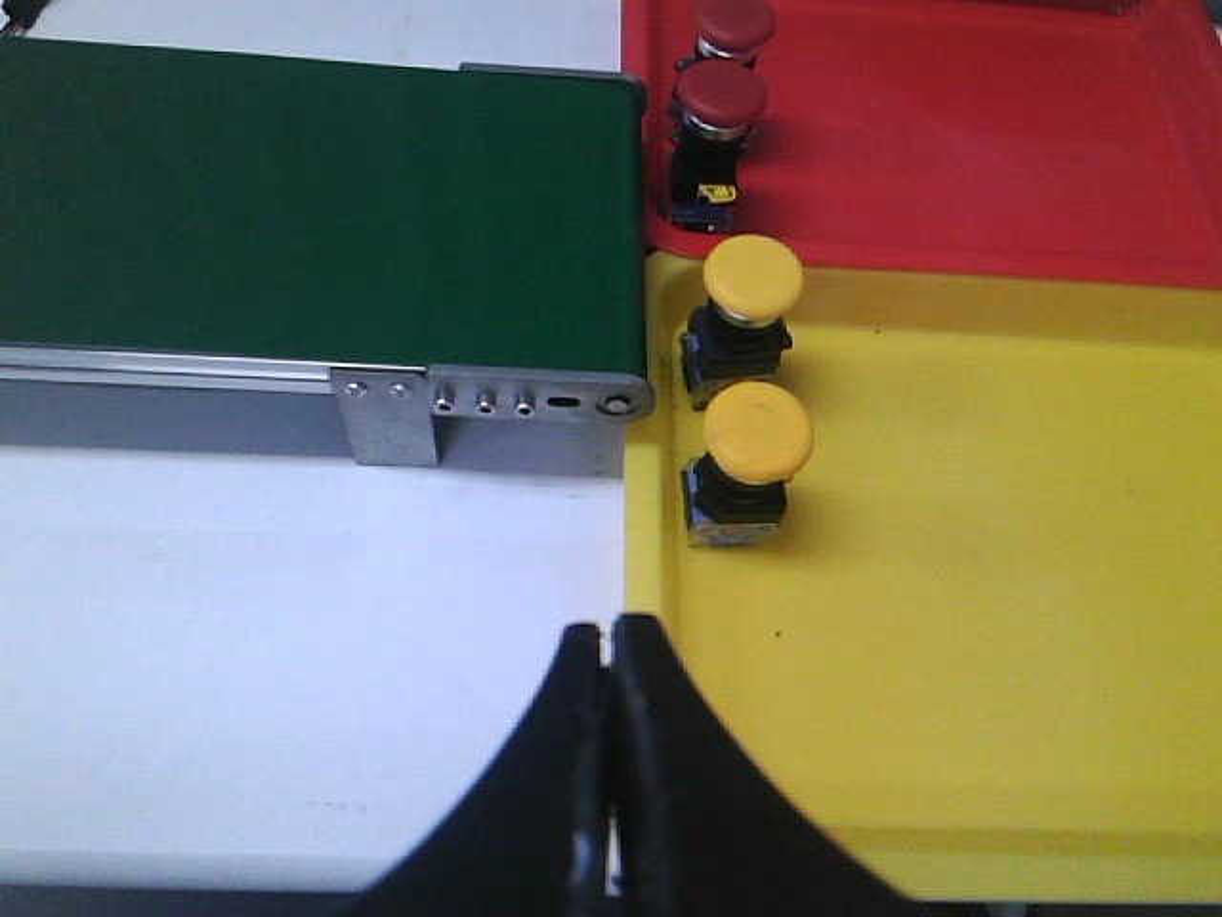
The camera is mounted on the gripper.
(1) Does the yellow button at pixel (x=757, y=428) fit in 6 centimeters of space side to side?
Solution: Yes
